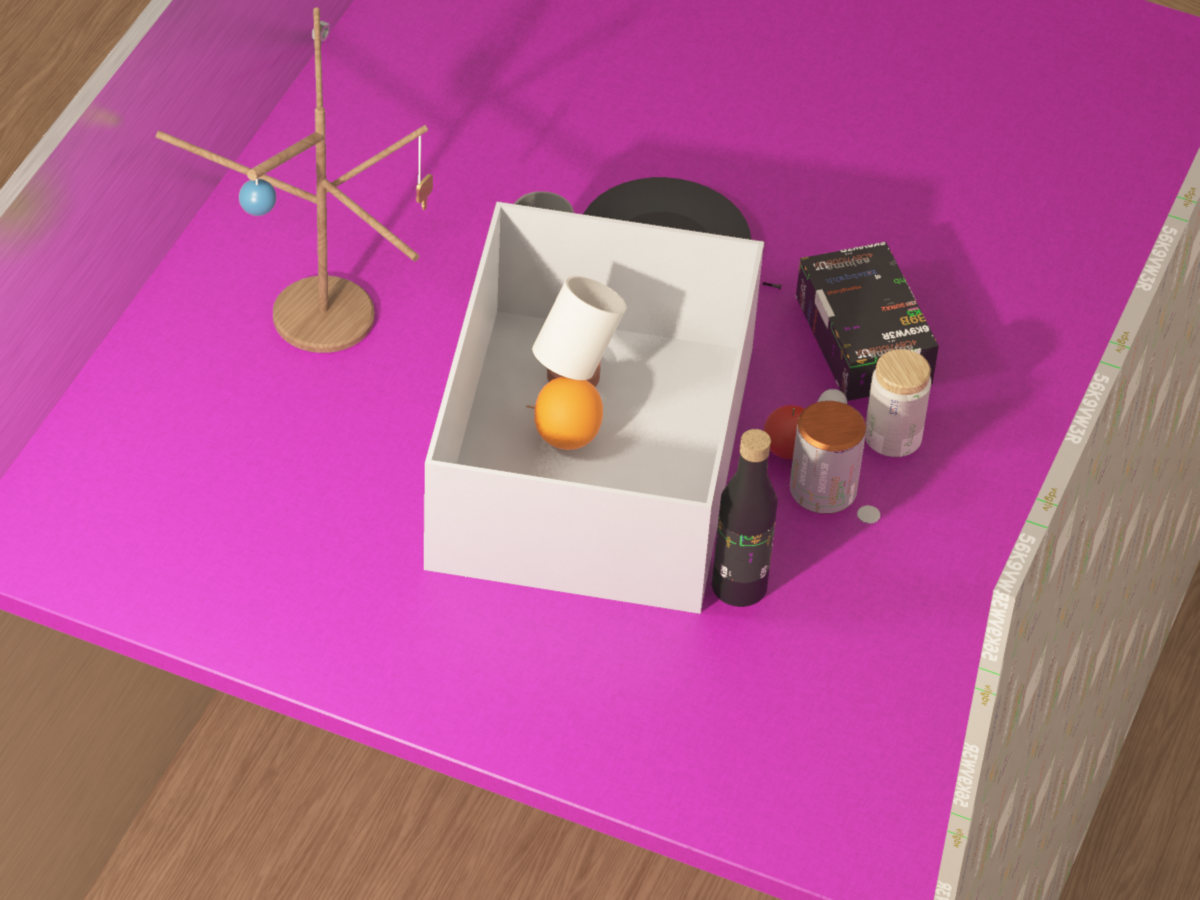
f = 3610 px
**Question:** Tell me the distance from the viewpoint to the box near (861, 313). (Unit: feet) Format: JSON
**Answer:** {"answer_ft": 13.3}

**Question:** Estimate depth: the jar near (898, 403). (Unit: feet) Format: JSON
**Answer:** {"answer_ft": 12.9}

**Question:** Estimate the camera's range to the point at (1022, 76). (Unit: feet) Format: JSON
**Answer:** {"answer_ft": 14.6}

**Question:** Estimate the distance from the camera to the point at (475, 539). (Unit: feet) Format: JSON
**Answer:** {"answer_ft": 12.5}

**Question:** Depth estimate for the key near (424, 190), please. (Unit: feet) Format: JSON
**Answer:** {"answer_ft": 13.2}

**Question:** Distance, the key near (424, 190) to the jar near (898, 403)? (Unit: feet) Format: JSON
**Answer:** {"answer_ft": 1.9}

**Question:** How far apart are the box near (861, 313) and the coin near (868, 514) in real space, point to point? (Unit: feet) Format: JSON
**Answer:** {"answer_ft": 0.8}

